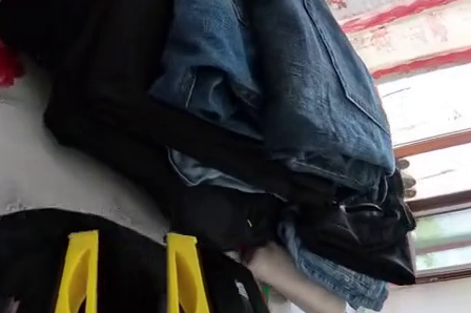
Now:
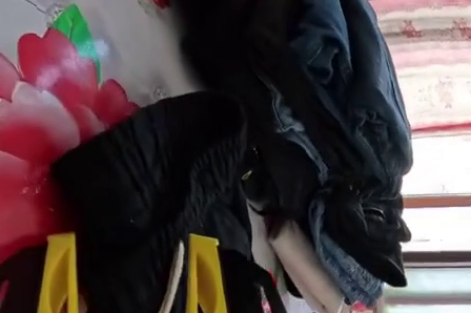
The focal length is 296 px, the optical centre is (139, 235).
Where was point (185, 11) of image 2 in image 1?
[44, 69]
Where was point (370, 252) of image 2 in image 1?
[366, 257]
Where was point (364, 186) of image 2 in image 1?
[337, 198]
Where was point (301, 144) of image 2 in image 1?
[230, 185]
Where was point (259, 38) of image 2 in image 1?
[103, 100]
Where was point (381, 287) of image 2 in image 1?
[385, 290]
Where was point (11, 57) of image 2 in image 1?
out of view
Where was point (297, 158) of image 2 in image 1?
[232, 199]
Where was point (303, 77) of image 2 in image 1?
[191, 121]
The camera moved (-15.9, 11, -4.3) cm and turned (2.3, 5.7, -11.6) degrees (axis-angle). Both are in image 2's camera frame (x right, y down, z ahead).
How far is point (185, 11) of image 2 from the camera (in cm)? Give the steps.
Same point in image 1: (44, 69)
Lens distortion: too large to triangulate
Depth by eye ≈ 33.9 cm
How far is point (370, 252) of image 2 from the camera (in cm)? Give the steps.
Same point in image 1: (366, 257)
Lens distortion: too large to triangulate
Depth by eye ≈ 56.2 cm
